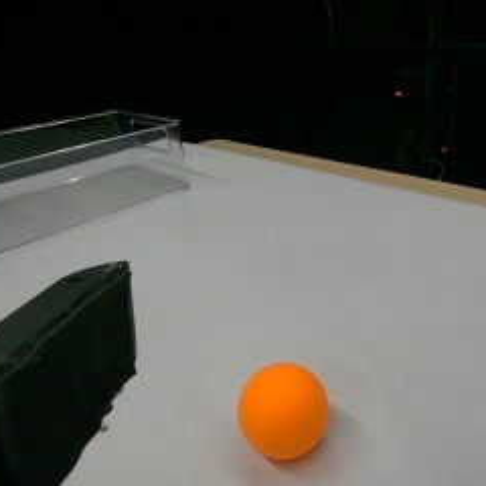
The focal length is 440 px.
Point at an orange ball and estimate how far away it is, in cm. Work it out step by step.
Pixel: (284, 412)
Edges: (251, 443), (317, 377)
Apparent size = √((317 - 251)² + (443 - 377)²) = 93 px
Real size ≈ 3.8 cm
Distance from the camera = focal length × real size / apparent size = 440 × 3.8 / 93 = 18.0 cm
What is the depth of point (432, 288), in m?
0.306
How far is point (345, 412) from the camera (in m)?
0.217
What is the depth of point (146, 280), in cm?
33.8
